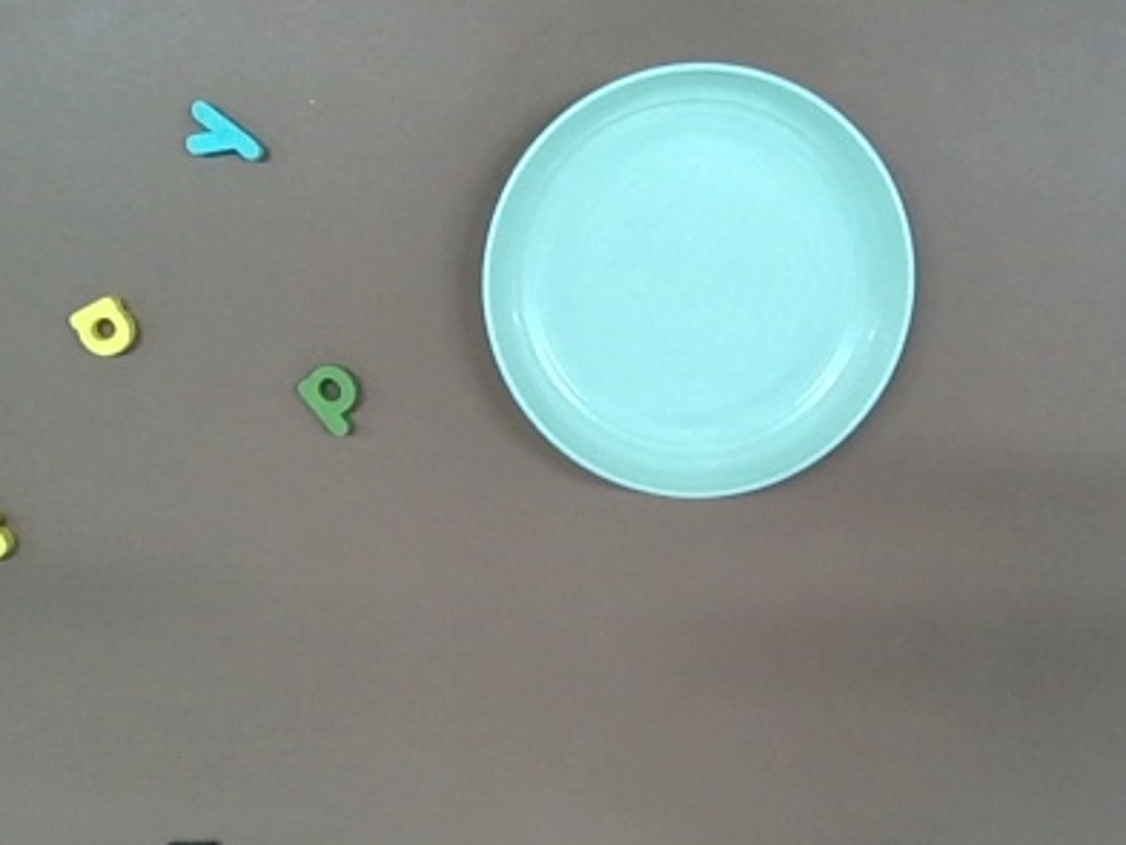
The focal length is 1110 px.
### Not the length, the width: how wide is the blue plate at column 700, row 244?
197 millimetres.

